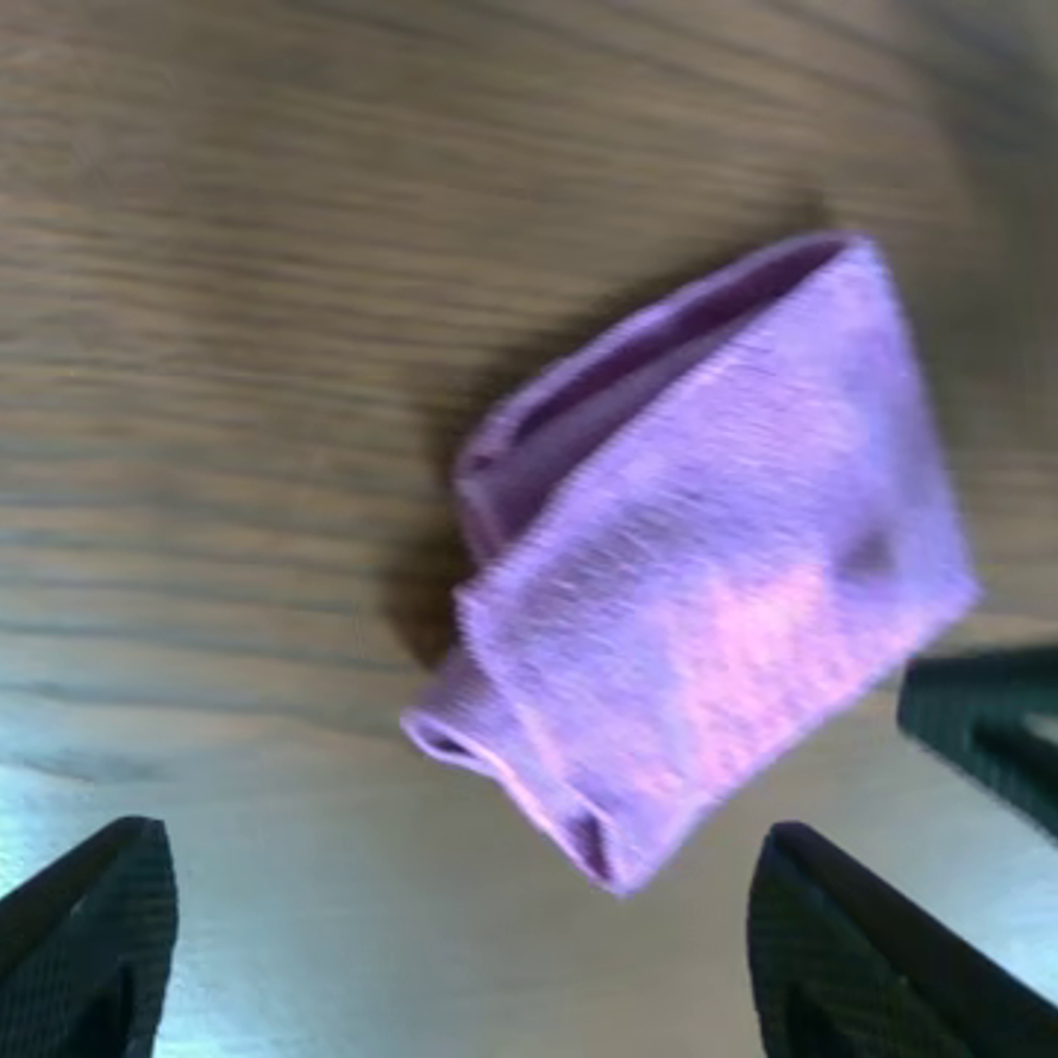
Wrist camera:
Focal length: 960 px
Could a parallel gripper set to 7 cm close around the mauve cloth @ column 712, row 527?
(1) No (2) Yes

1

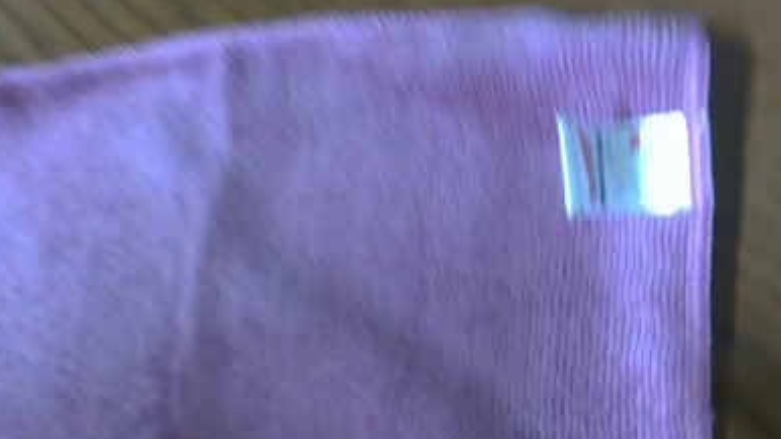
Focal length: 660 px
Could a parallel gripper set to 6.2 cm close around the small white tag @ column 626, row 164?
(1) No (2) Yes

2

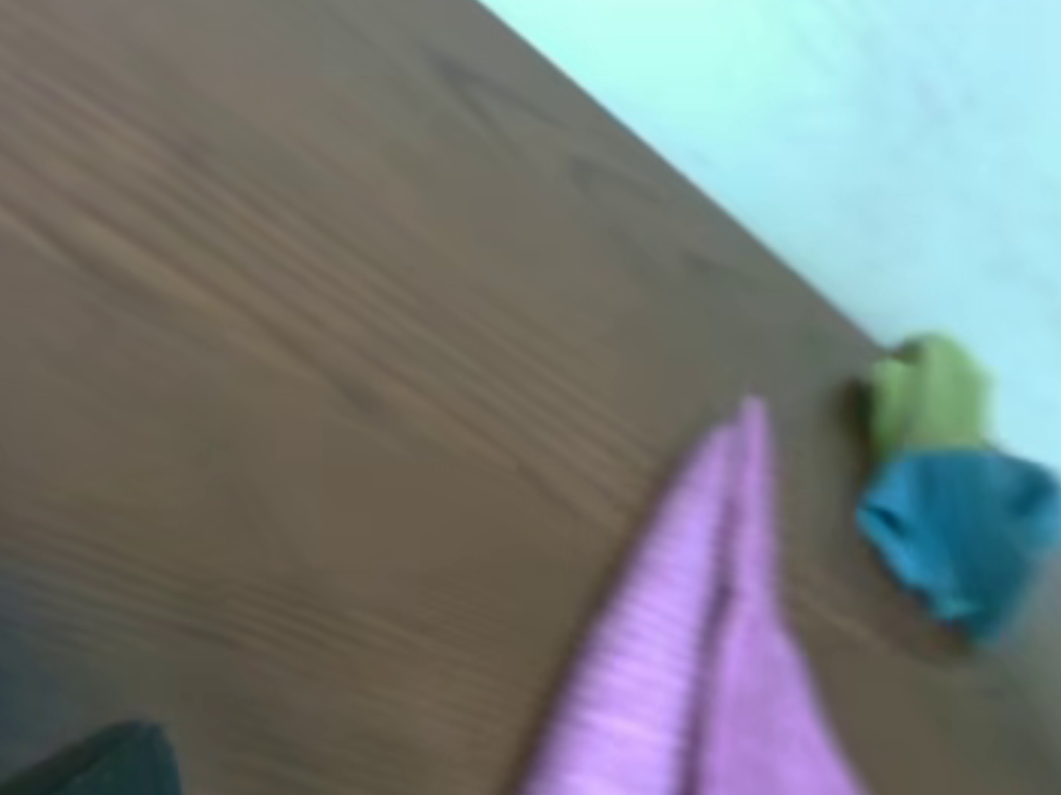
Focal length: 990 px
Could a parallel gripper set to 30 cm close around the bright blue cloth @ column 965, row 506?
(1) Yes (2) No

1

